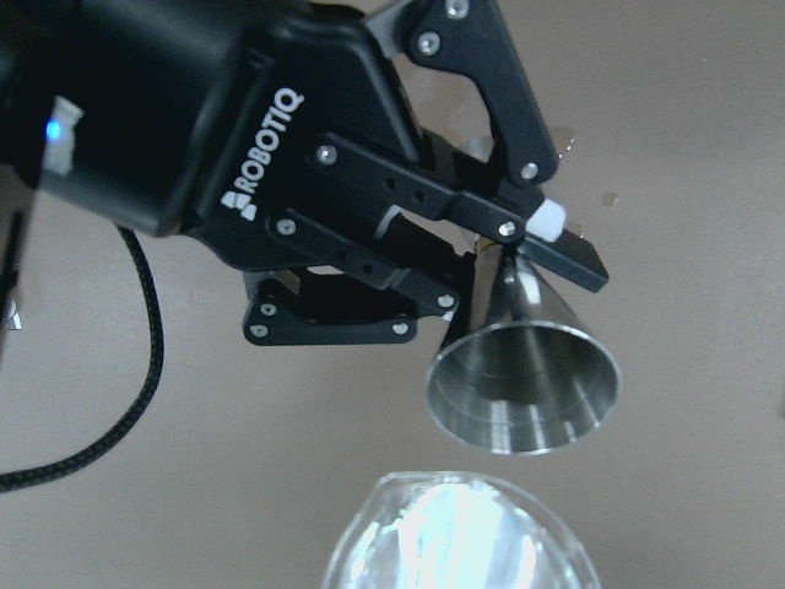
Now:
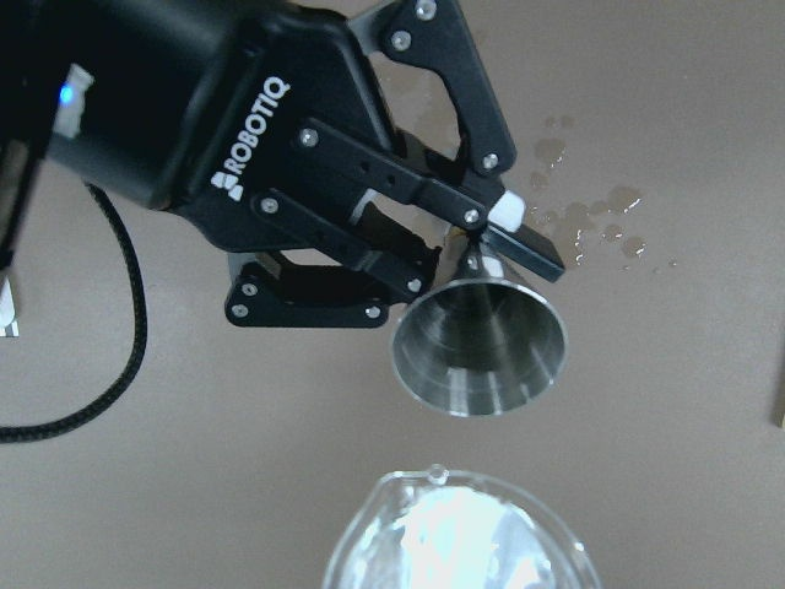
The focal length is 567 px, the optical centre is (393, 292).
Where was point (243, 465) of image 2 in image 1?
[248, 457]
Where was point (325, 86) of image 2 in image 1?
moved
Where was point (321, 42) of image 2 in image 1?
moved
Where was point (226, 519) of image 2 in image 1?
[232, 509]
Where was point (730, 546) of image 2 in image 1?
[740, 541]
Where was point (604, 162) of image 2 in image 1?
[615, 150]
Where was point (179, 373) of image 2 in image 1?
[182, 366]
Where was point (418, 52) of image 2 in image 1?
moved
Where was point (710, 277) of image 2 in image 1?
[726, 270]
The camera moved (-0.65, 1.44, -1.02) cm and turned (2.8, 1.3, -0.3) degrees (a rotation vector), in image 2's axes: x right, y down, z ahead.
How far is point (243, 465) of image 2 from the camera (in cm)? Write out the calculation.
In image 1: (248, 457)
Lens distortion: small
Corrected for the turn = (248, 457) rotated by (-2.8, -1.3, 0.3) degrees = (231, 488)
Disparity in y = 488 − 465 = 23 px
Pixels from centre = 488 − 292 = 196 px
Depth = (focal length × move down − pixels from centre × move ahead) / disparity = (567 × 1.44 − 196 × (-1.02)) / 23 = (816.48 − (-199.92)) / 23 = 1016.4 / 23 = 44.2 cm
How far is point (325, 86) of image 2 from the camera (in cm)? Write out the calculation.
In image 1: it moved, so can't triangulate
Depth by eye ≈ 15.7 cm
